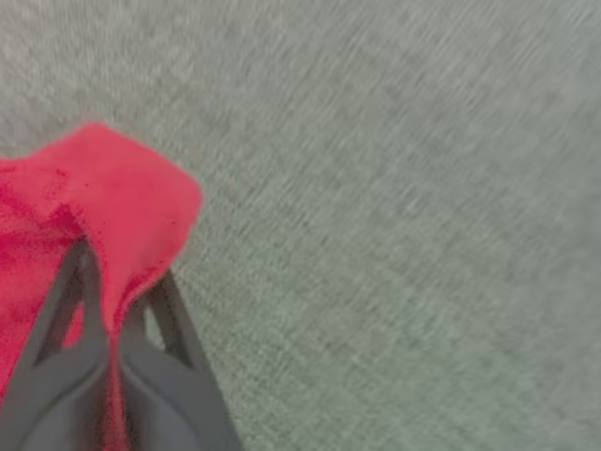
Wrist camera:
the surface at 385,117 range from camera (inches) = 6.1
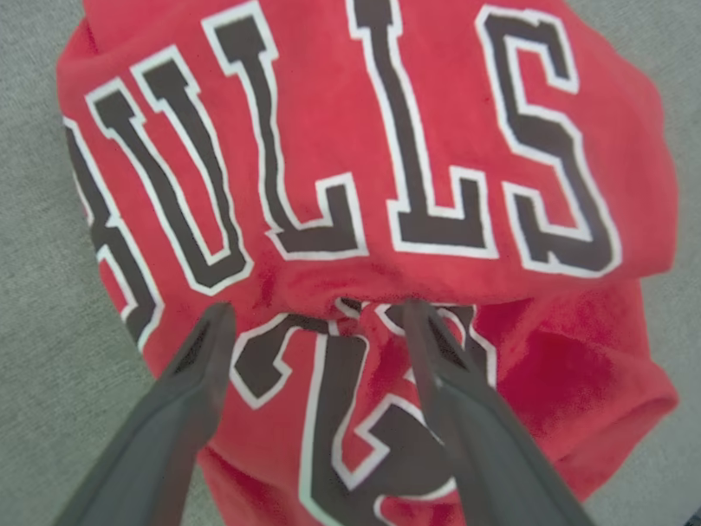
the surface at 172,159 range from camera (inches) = 4.7
